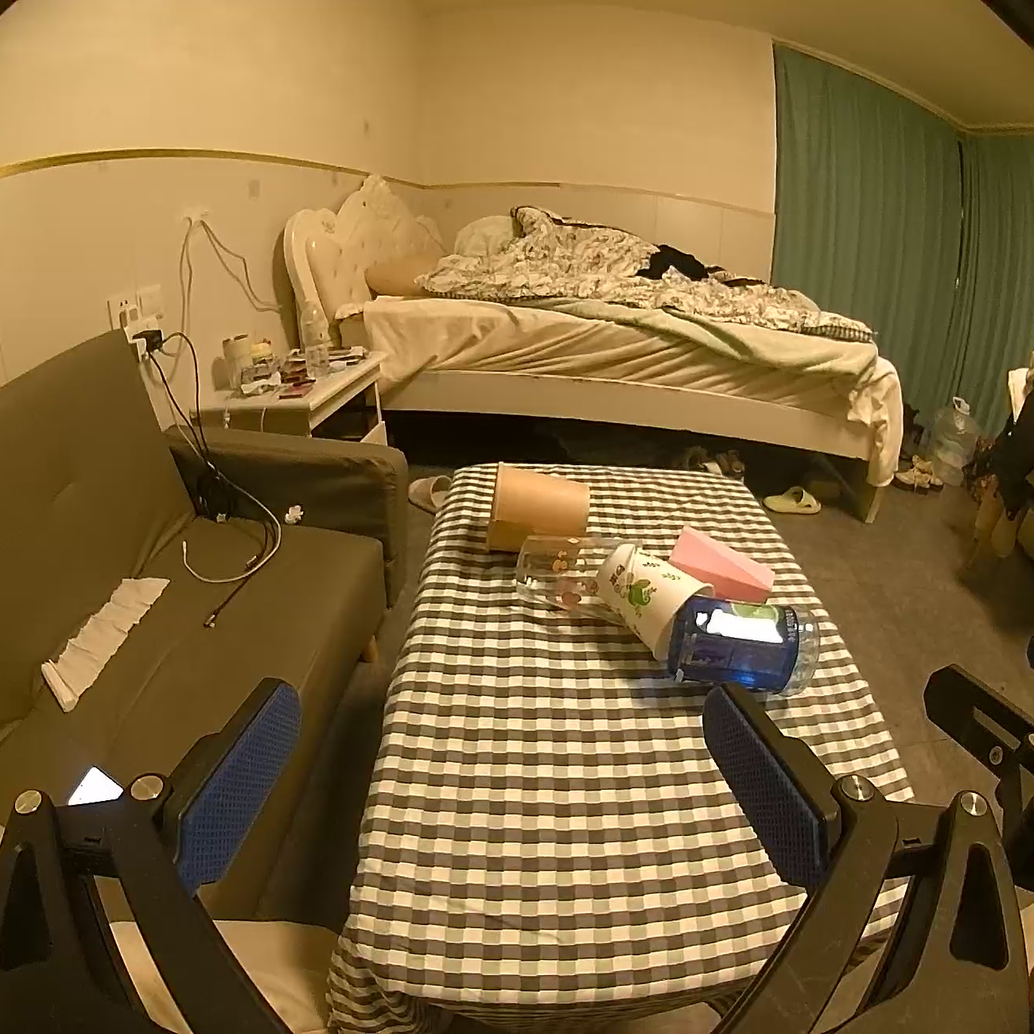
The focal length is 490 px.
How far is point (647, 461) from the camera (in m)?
1.726
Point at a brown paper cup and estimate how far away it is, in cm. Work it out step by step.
Pixel: (529, 504)
Edges: (492, 506), (586, 520)
Size in the image = √((586 − 492)² + (520 − 506)²) = 95 px
Physical size ≈ 8.5 cm
Depth = focal length × physical size ÷ size in the image = 490 × 8.5 ÷ 95 = 43.8 cm
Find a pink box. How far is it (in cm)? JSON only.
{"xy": [737, 576], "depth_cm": 37.9}
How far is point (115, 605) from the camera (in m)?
0.672
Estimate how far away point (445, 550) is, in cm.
48.2
